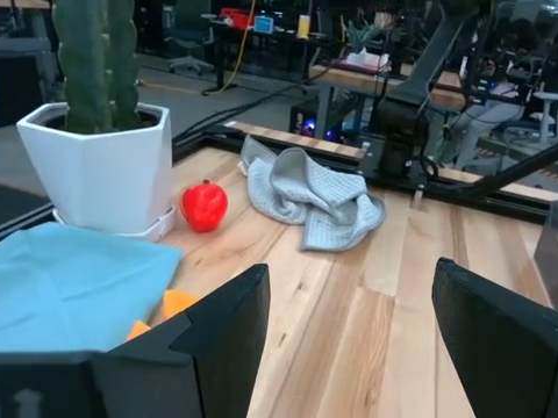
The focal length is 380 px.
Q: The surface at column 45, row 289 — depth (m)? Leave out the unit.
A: 0.36
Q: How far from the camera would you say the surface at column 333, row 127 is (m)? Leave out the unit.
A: 2.26
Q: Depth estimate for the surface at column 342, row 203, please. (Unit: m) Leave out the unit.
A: 0.53
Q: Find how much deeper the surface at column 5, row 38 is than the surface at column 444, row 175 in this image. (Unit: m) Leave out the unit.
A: 2.59
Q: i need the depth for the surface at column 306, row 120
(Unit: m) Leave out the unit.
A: 2.53
